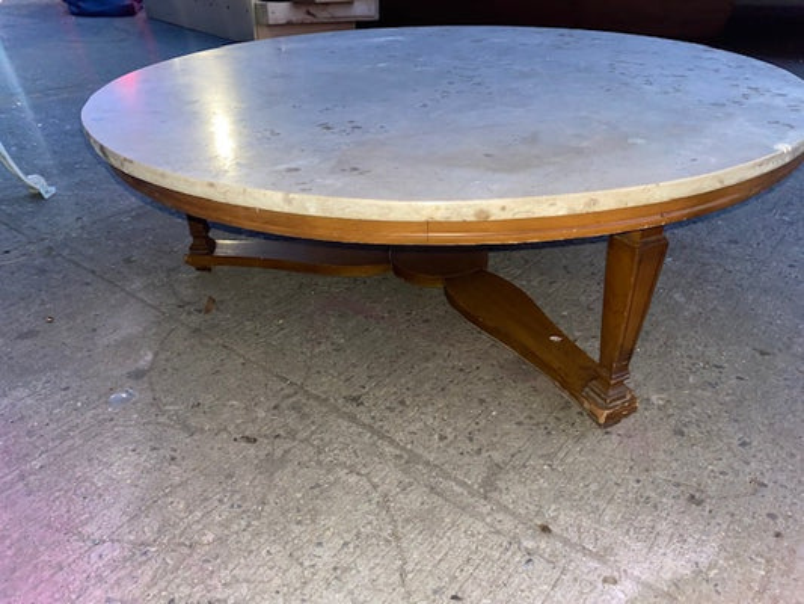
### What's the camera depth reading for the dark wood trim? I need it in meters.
1.26 metres

